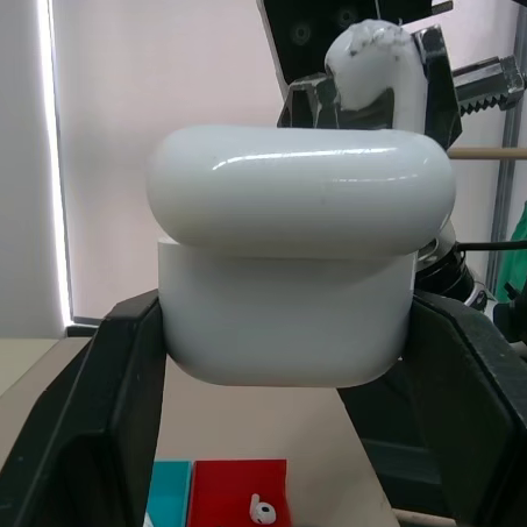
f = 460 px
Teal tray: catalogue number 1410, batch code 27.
Is the white case at pixel column 290, row 262's width bigger than 2.3 cm?
yes
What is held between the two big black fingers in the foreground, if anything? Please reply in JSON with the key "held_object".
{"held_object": "glossy white rounded case"}
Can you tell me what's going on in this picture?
A black robot gripper holds a glossy white case above a pale table with a teal and a red tray, while a second gripper holds a small white object behind it.
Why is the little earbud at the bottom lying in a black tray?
The tray is red, not black.
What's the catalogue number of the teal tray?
1410
